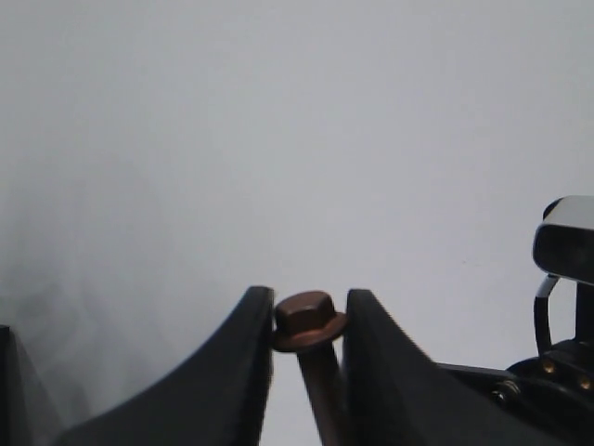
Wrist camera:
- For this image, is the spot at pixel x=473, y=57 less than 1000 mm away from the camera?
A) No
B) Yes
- B
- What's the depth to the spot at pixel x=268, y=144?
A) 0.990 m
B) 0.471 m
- B
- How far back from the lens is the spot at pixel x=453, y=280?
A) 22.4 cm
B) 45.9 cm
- B
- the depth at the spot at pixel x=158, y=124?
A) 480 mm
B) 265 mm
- A
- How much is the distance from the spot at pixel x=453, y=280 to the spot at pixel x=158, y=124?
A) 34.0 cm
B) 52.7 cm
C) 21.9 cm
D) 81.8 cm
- A
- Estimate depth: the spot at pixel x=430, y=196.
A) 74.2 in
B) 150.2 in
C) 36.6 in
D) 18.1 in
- D
